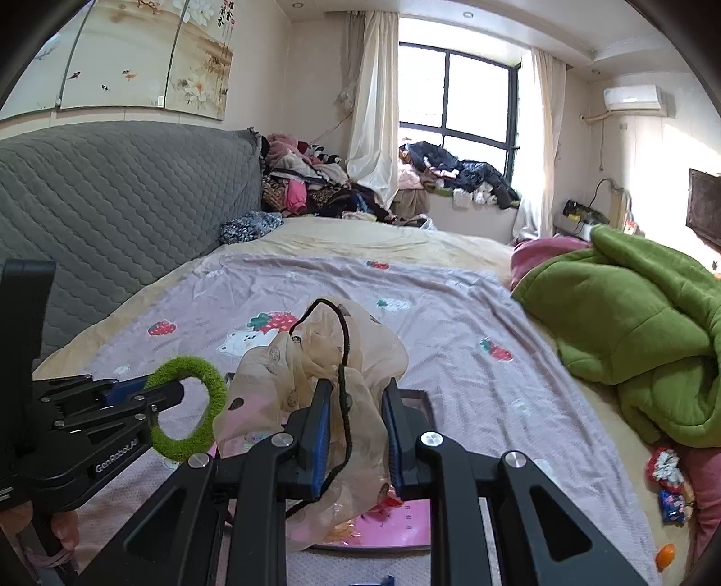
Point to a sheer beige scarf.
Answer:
(311, 383)

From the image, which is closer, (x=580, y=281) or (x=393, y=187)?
(x=580, y=281)

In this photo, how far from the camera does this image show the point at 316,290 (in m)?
0.691

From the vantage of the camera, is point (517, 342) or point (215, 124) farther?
point (215, 124)

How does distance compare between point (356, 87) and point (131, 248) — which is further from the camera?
point (356, 87)

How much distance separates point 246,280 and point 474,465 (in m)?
0.731

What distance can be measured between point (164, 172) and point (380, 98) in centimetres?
199.5

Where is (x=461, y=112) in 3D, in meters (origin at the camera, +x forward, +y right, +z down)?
(2.477, 1.234, -2.428)

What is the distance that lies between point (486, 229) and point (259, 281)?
2.547 metres

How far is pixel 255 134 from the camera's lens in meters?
1.411

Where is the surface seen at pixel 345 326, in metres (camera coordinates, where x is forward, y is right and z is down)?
(0.131, -0.006, 0.005)

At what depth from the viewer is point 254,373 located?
121 millimetres

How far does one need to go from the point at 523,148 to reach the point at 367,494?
11.373 feet

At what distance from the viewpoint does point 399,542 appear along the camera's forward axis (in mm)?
214

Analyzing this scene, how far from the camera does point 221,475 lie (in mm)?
65

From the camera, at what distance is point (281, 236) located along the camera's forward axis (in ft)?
3.858

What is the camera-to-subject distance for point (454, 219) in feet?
8.295

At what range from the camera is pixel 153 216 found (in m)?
0.714
